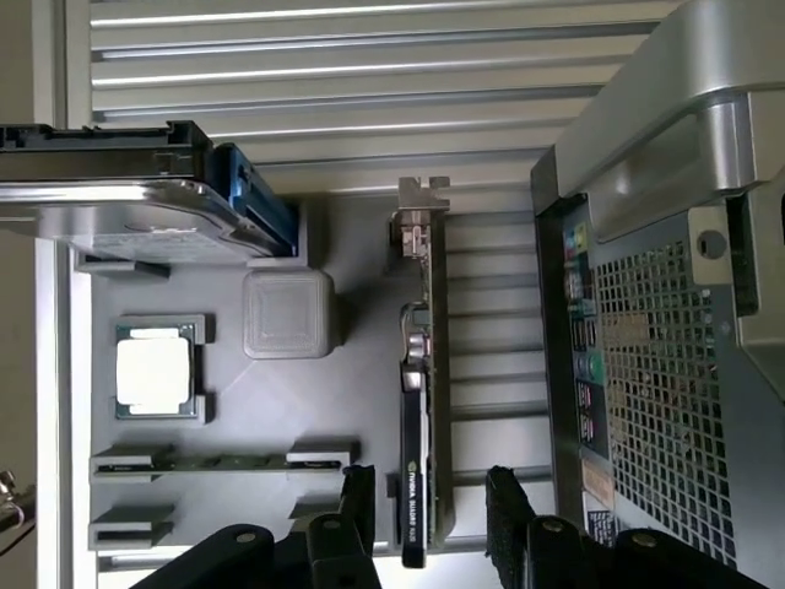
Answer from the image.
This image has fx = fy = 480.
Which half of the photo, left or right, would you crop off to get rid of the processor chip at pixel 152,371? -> Left.
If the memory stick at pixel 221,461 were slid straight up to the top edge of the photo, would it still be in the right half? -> No.
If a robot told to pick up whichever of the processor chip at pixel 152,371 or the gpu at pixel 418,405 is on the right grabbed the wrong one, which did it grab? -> The processor chip.
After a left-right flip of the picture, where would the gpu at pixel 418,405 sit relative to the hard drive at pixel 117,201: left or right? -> Left.
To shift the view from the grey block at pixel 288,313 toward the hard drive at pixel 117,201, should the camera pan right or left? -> Left.
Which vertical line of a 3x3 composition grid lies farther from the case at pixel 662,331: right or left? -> Left.
